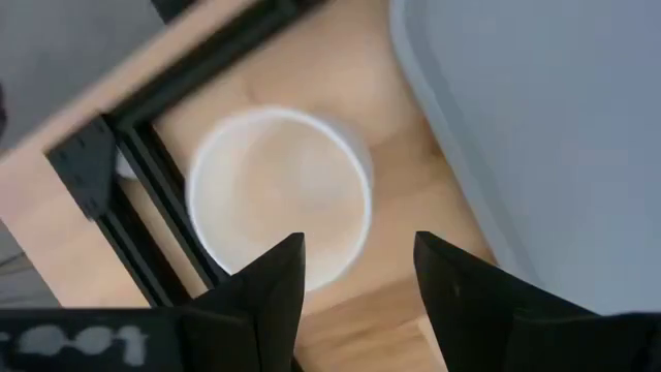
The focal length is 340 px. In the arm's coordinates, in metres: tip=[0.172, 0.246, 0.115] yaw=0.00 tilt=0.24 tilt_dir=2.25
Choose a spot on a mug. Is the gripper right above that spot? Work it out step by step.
Mug: pixel (276, 196)
Where the gripper would land: (375, 187)
Error right in the picture: about -0.072 m
Error up in the picture: about -0.009 m
Picture right, in the arm's axes = (cos(yaw), sin(yaw)) = (cos(0.00), sin(0.00)) = (1.000, 0.000)
Picture up, in the arm's axes = (-sin(yaw), cos(yaw)) = (0.000, 1.000)
Move = error right * picture right + error up * picture up = -0.072 * (1.000, 0.000) + (-0.009) * (0.000, 1.000) = (-0.072, -0.009) m
Goal = tip + move = (0.172, 0.246) + (-0.072, -0.009) = (0.100, 0.237) m
Distance to move = sqrt((-0.072)^2 + (-0.009)^2) = 0.073 m
Lined up (within 0.02 m)? 0.073 >= 0.02, so no
